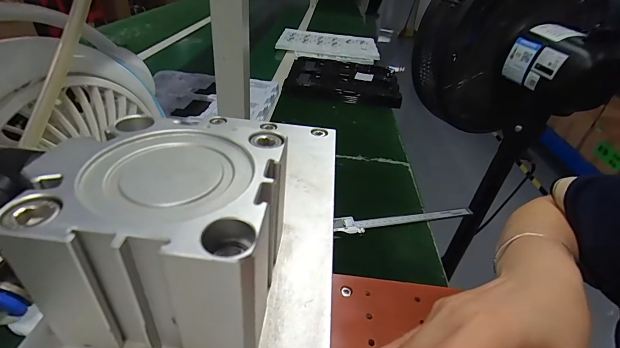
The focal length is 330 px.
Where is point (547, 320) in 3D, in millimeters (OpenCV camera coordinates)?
(130, 80, 179)

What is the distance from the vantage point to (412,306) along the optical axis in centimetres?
25.7

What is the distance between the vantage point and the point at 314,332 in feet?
0.307

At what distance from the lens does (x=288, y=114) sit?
78.7 centimetres

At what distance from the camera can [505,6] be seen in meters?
0.563

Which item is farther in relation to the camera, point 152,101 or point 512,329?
point 152,101

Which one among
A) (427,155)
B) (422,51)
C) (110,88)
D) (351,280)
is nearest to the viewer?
(351,280)

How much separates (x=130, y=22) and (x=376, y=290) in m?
1.413

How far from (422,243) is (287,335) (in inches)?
16.29

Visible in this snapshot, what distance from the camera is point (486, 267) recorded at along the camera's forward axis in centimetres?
77.9

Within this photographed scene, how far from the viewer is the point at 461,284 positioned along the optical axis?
786 mm

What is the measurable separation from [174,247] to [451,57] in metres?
0.659

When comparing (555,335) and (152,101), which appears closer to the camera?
(555,335)

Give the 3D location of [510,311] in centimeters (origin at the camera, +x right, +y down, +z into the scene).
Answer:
(11.2, 7.7, 18.4)

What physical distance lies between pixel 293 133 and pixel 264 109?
0.548m

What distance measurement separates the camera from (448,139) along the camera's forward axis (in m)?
0.835

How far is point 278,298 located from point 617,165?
7.569ft

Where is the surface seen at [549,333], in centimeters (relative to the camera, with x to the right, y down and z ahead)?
(12.6, 8.4, 17.3)

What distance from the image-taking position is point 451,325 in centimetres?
18.4

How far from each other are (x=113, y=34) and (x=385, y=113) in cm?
101.9

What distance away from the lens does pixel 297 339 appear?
0.300ft

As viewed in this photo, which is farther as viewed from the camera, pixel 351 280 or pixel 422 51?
pixel 422 51

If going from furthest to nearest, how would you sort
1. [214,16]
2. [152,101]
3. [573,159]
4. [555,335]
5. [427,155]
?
[573,159]
[427,155]
[214,16]
[152,101]
[555,335]
